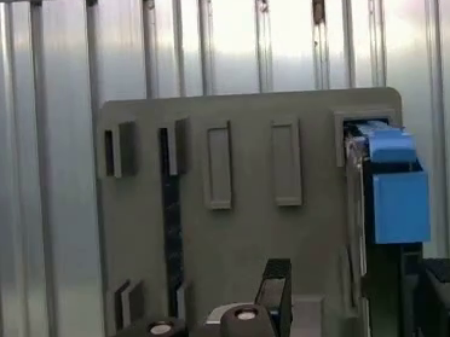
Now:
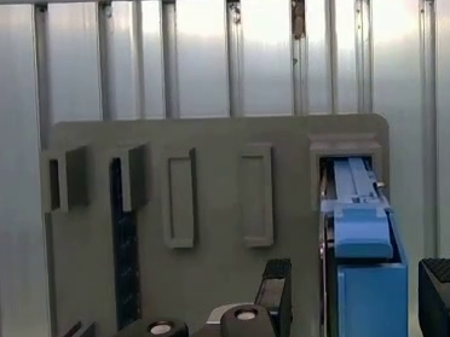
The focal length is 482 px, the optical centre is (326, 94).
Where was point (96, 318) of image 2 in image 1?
[144, 275]
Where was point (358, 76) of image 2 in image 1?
[372, 56]
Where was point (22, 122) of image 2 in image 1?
[75, 102]
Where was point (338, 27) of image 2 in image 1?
[353, 12]
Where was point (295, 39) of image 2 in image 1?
[316, 24]
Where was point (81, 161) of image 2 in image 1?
[130, 134]
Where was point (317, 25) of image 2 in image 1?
[335, 11]
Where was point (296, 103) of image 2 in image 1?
[318, 80]
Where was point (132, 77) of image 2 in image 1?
[173, 61]
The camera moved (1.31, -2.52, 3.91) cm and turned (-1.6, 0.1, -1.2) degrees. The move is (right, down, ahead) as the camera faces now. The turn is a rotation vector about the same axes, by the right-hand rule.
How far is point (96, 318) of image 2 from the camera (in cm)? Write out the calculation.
In image 1: (144, 275)
Lens distortion: small
Corrected for the turn = (144, 275) rotated by (1.6, -0.1, 1.2) degrees = (141, 256)
Shift in y = 256 - 318 = -62 px
Pixels from centre = 256 - 94 = 162 px
Depth = (focal length * move down - pixels from centre * move ahead) / shift = (482 * (-2.52) - 162 * 3.91) / (-62) = (-1214.64 - 633.42) / (-62) = -1848.06 / (-62) = 29.8 cm
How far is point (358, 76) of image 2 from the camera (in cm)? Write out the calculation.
In image 1: (372, 56)
Lens distortion: small
Corrected for the turn = (372, 56) rotated by (1.6, -0.1, 1.2) degrees = (372, 43)
Shift in y = 43 - 76 = -33 px
Pixels from centre = 43 - 94 = -51 px
Depth = (focal length * move down - pixels from centre * move ahead) / shift = (482 * (-2.52) - (-51) * 3.91) / (-33) = (-1214.64 - (-199.41)) / (-33) = -1015.23 / (-33) = 30.8 cm
